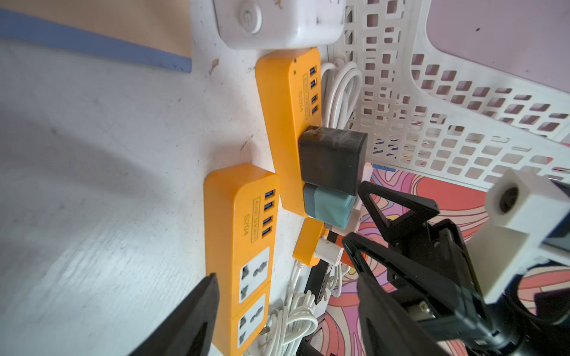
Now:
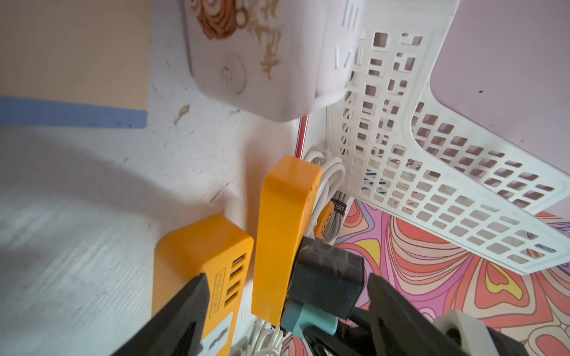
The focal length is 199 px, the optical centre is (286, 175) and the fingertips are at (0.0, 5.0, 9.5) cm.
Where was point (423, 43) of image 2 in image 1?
out of view
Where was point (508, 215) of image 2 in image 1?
[519, 142]
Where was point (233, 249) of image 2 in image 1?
[264, 180]
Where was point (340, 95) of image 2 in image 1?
[339, 31]
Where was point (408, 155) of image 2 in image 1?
[414, 103]
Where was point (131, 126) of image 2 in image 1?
[182, 70]
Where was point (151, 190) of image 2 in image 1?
[198, 130]
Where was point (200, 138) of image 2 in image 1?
[228, 89]
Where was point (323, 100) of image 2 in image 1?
[324, 30]
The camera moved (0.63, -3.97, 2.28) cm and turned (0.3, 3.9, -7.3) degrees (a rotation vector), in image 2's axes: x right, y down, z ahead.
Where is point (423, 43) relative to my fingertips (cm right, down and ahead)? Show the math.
Match in image 1: out of view, so can't triangulate
Estimated depth ≈ 14.8 cm
Right of the camera ≈ 10.3 cm
Down from the camera ≈ -9.2 cm
Offset = (right, down, depth) − fingertips = (10.3, -9.2, 14.8) − (0.0, 5.0, 9.5) = (10.3, -14.2, 5.3) cm
Is that point where the fingertips would close? no
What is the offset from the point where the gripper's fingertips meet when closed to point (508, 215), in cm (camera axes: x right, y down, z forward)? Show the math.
Match in image 1: (519, 142)
Lens distortion: small, but non-square pixels can throw off triangulation
Estimated depth ≈ 21.1 cm
Right of the camera ≈ 23.7 cm
Down from the camera ≈ 4.0 cm
Offset = (right, down, depth) − fingertips = (23.7, 4.0, 21.1) − (0.0, 5.0, 9.5) = (23.7, -1.0, 11.6) cm
Is that point where the fingertips would close? no
